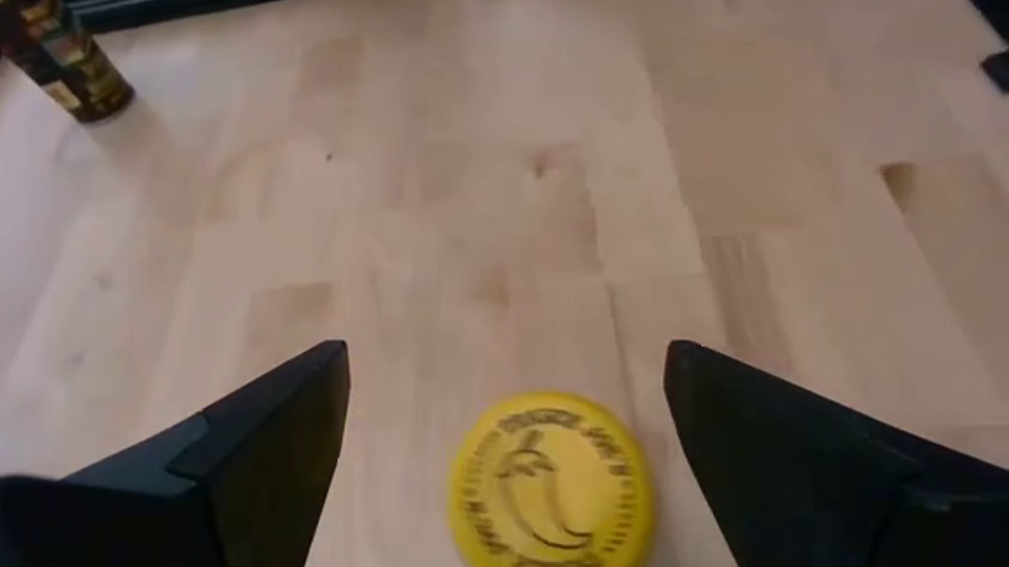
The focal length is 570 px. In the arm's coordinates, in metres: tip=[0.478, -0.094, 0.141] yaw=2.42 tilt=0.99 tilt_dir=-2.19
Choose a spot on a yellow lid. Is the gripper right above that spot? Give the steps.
Yellow lid: at (551, 489)
Where the gripper would land: (517, 432)
Error right in the picture: about 0.007 m
Error up in the picture: about -0.014 m
Picture right, in the arm's axes = (cos(yaw), sin(yaw)) = (cos(2.42), sin(2.42)) = (-0.751, 0.661)
Picture up, in the arm's axes = (-sin(yaw), cos(yaw)) = (-0.661, -0.751)
Move = error right * picture right + error up * picture up = 0.007 * (-0.751, 0.661) + (-0.014) * (-0.661, -0.751) = (0.004, 0.015) m
New position = tip + move = (0.478, -0.094) + (0.004, 0.015) = (0.482, -0.079) m
Length of the move = sqrt(0.004^2 + 0.015^2) = 0.016 m
Lined up (within 0.02 m)? 0.016 < 0.02, so yes
